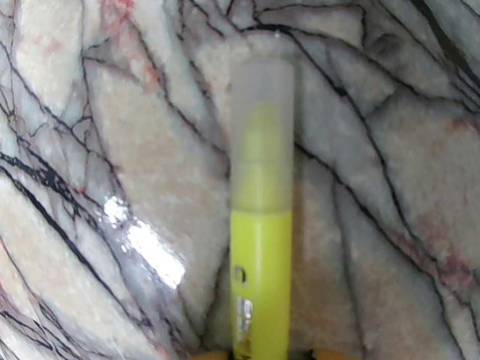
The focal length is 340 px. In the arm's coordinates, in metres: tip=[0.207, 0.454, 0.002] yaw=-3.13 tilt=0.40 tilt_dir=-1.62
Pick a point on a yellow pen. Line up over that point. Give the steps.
Yellow pen: at (262, 236)
Where the gripper would land: (281, 338)
Error right in the picture ~ -0.005 m
Error up in the picture ~ 0.034 m
Picture right, in the arm's axes = (cos(yaw), sin(yaw)) = (cos(-3.13), sin(-3.13)) = (-1.000, -0.012)
Picture up, in the arm's axes = (-sin(yaw), cos(yaw)) = (0.012, -1.000)
Move = error right * picture right + error up * picture up = -0.005 * (-1.000, -0.012) + 0.034 * (0.012, -1.000) = (0.005, -0.034) m
Target = tip + move = (0.207, 0.454) + (0.005, -0.034) = (0.212, 0.420) m
Length of the move = sqrt(0.005**2 + (-0.034)**2) = 0.034 m
Lined up to begin with (within 0.02 m)? 0.034 >= 0.02, so no
